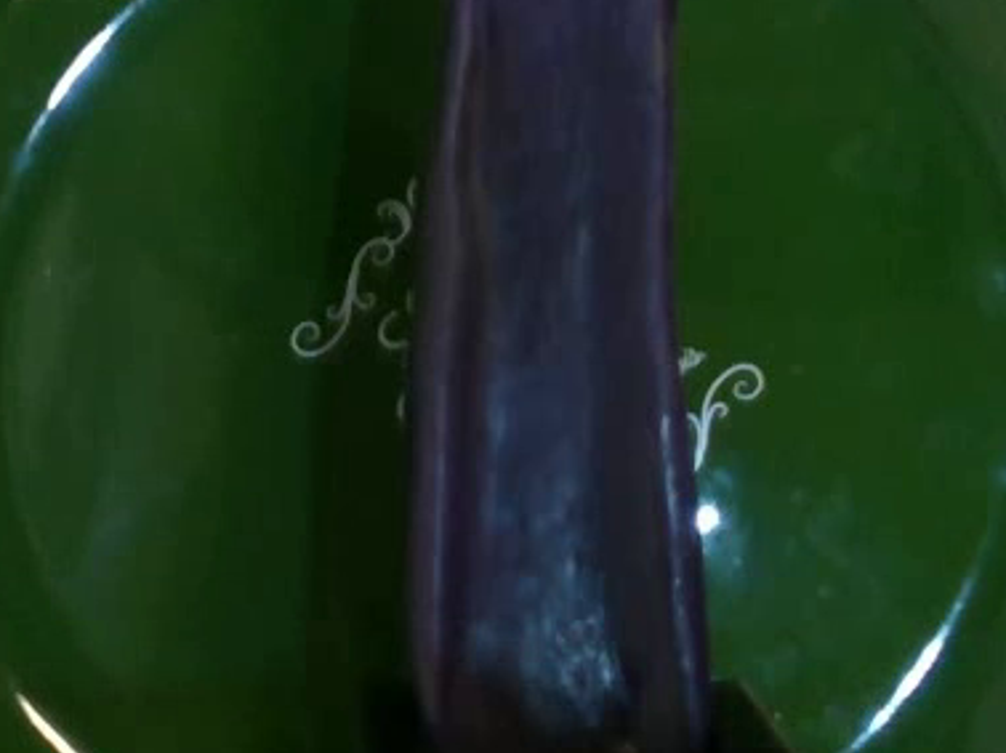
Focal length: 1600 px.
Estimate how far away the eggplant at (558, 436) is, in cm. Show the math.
True size ~ 2.8 cm
Edge pixels: (414, 440), (686, 433)
Apparent size = sqrt((686 - 414)**2 + (440 - 433)**2) = 272 px
Depth = focal length * true size / apparent size = 1600 * 2.8 / 272 = 16.5 cm
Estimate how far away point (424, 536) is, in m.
0.171
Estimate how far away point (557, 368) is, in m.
0.167
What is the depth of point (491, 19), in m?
0.170
